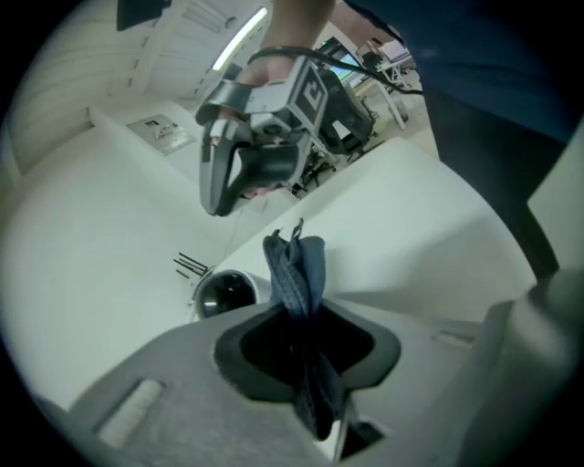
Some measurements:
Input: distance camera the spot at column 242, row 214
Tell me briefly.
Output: Roughly 1103 millimetres from the viewpoint.
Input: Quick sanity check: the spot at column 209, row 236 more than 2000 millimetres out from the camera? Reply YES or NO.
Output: NO
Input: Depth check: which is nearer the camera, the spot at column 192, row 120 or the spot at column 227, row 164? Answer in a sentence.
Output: The nearer one is the spot at column 227, row 164.
